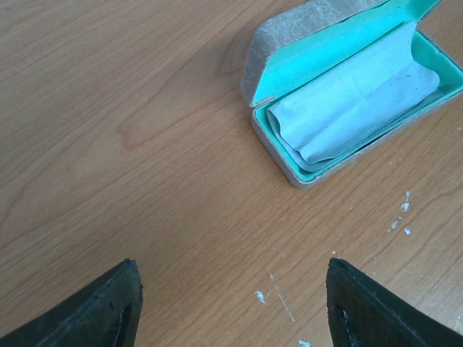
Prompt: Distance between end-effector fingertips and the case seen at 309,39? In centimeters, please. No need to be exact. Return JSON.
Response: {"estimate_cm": 12}

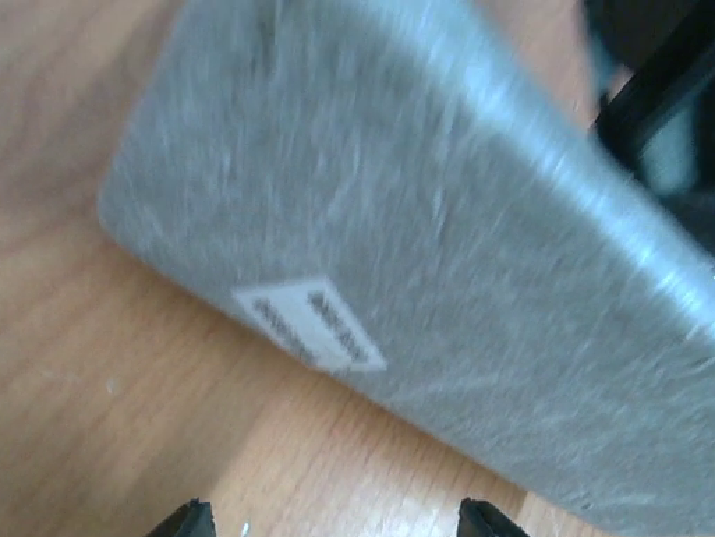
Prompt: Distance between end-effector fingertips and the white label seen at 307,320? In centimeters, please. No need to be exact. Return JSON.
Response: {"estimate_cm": 4}

